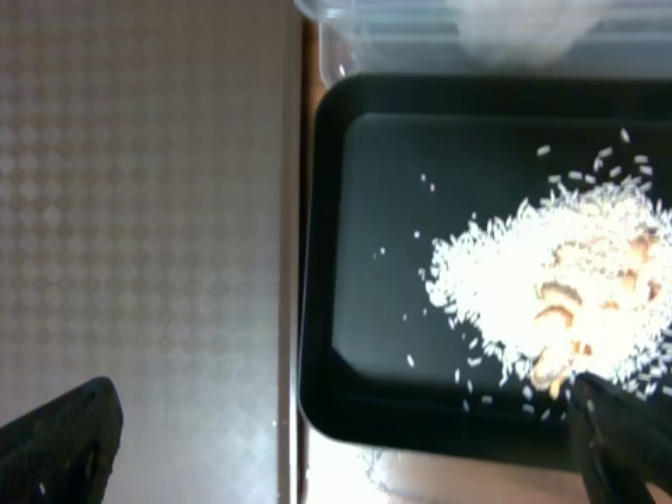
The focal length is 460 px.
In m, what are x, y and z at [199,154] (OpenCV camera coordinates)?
(-0.084, -0.060, 0.279)

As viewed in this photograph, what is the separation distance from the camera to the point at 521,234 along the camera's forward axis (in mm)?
252

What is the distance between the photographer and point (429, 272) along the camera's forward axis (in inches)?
10.31

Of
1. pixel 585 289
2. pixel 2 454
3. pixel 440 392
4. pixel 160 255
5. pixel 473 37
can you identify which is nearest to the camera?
pixel 2 454

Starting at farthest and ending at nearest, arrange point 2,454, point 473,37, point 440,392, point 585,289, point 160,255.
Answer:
point 160,255
point 440,392
point 585,289
point 473,37
point 2,454

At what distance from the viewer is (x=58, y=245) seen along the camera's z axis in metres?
0.296

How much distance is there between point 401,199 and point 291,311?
0.093 metres

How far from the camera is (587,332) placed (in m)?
0.246

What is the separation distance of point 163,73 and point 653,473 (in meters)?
0.300

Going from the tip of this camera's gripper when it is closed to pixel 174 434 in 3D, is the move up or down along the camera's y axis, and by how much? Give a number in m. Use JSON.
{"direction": "down", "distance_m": 0.083}

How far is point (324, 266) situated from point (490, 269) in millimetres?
94

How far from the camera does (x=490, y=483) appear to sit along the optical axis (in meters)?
0.265

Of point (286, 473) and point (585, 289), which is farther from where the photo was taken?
point (286, 473)

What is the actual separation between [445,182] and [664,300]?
0.132m

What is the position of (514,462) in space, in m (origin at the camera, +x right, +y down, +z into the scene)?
(0.093, 0.110, 0.237)

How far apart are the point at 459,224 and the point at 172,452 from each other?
0.230 meters

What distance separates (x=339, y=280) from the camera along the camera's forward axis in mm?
270

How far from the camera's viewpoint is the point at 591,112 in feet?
0.792

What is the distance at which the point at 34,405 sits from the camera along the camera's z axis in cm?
30.5

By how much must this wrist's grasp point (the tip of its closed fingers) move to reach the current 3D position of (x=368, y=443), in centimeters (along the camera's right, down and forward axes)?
(1.8, 6.7, 14.6)

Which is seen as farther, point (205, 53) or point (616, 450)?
point (205, 53)

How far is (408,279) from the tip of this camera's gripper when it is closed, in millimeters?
175

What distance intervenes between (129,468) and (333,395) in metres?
0.148

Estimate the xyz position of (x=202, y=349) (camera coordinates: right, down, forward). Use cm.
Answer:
(-8.4, 6.1, 28.5)

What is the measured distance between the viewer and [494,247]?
0.255 metres

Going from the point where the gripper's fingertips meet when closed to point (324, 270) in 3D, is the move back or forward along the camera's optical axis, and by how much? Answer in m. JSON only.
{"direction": "forward", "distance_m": 0.171}
